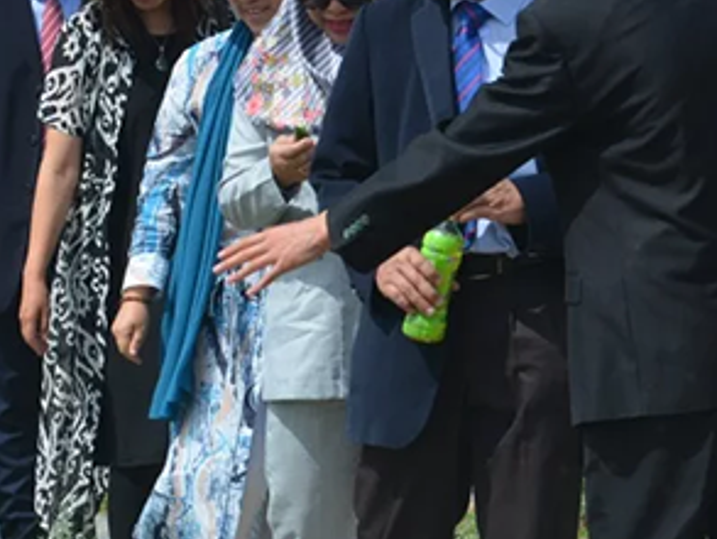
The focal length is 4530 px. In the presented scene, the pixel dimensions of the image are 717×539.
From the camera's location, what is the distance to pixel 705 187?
23.0ft

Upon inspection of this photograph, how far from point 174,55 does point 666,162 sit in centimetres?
376

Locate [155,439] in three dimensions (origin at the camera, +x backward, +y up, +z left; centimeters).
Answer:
(-1053, -40, 47)

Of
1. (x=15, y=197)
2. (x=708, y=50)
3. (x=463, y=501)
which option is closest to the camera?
(x=708, y=50)

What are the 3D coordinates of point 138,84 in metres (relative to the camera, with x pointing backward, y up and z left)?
(-10.56, 0.43, 0.51)

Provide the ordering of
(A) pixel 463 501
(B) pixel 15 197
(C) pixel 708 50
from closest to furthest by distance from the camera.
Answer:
1. (C) pixel 708 50
2. (A) pixel 463 501
3. (B) pixel 15 197

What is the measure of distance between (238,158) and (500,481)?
55.8 inches

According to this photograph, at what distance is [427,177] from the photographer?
7276 millimetres

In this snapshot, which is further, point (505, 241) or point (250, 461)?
point (250, 461)

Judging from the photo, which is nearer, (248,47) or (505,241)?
(505,241)

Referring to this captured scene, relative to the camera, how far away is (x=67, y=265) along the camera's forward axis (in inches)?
419

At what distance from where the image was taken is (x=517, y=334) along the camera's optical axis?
7965 millimetres

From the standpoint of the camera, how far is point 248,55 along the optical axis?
9.34m

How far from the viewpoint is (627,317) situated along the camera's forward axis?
7.02 m

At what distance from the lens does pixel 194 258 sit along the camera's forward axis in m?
9.68

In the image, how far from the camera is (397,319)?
26.6 feet

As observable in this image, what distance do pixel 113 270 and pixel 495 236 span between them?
111 inches

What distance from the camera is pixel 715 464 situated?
7024 mm

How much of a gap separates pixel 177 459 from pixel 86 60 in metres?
1.17

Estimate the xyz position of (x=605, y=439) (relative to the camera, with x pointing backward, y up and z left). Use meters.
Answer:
(-7.13, -0.27, -0.39)

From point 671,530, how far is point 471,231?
110cm

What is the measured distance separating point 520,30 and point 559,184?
0.89 feet

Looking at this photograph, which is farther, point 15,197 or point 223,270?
point 15,197
